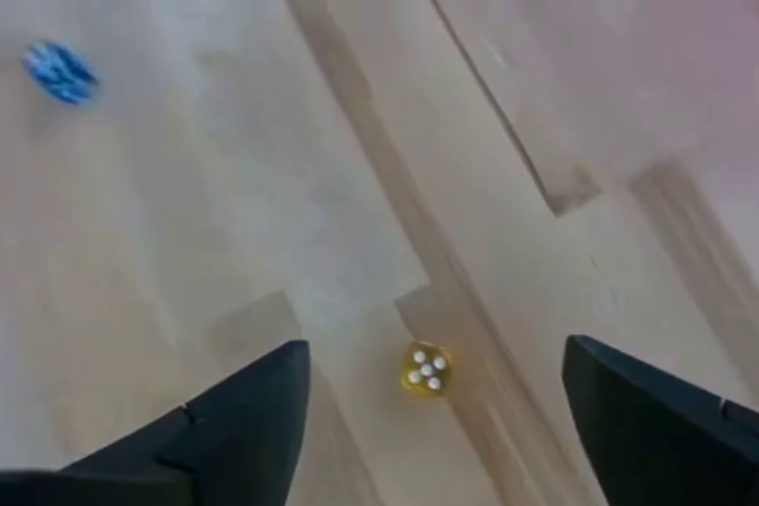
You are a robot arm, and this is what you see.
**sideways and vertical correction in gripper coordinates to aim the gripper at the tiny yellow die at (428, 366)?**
Left 0.2 centimeters and down 2.2 centimeters.

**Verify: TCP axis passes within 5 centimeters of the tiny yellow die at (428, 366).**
Yes.

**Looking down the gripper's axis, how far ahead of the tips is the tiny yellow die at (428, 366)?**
3.9 centimeters.

